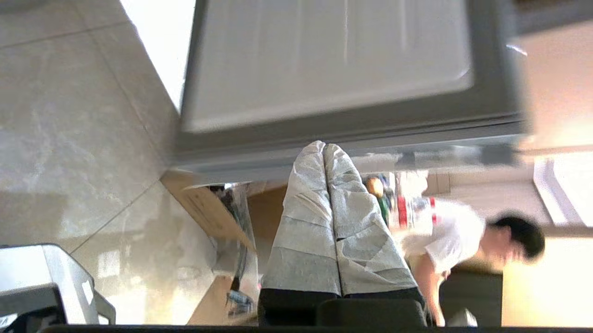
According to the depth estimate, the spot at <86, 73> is 110.3 cm from the camera.
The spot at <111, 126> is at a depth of 116.4 cm.
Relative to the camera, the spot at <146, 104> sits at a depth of 131.1 cm.
